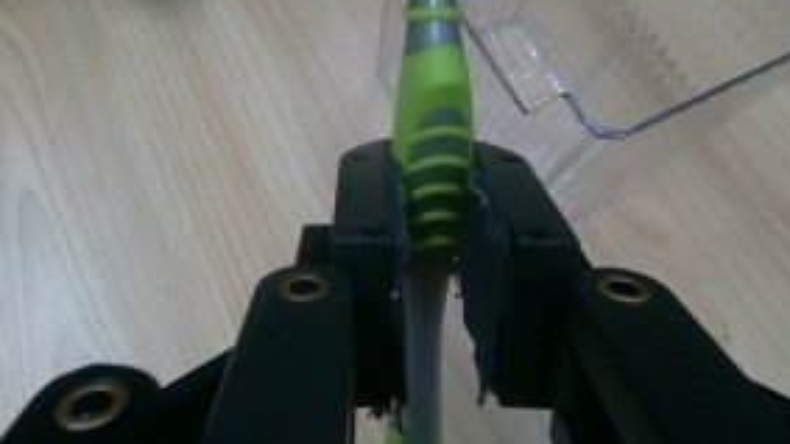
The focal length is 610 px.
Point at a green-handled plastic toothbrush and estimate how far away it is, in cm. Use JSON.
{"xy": [431, 121], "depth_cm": 9.3}
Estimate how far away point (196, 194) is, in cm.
23.8
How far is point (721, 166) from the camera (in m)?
0.267
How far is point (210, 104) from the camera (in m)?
0.256
